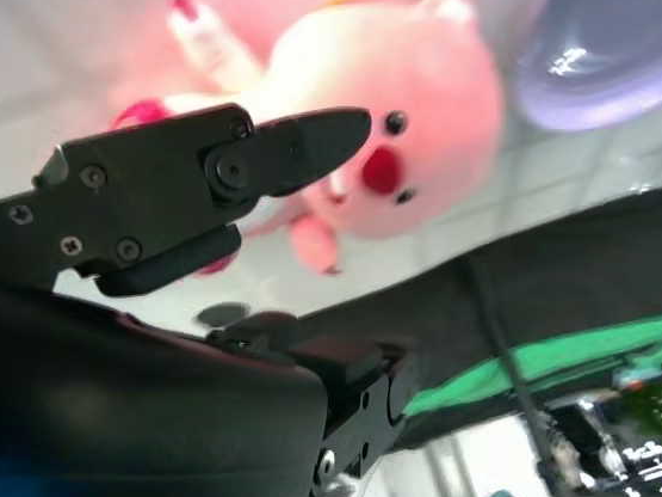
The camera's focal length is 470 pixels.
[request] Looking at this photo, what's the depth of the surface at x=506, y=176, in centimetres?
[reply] 44.2
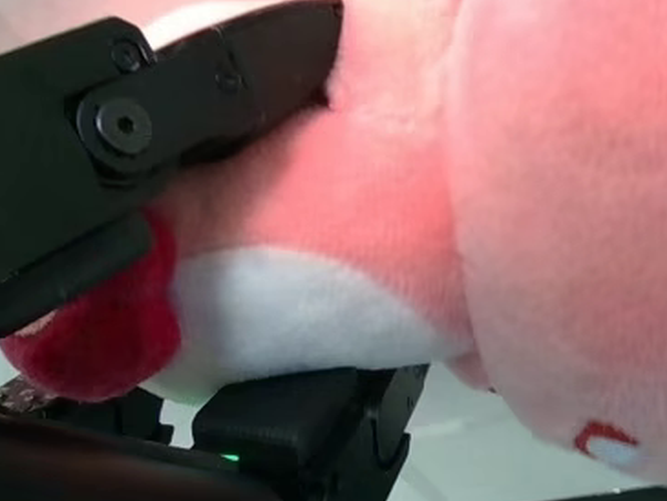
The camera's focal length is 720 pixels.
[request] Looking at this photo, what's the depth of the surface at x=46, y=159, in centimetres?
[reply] 7.6
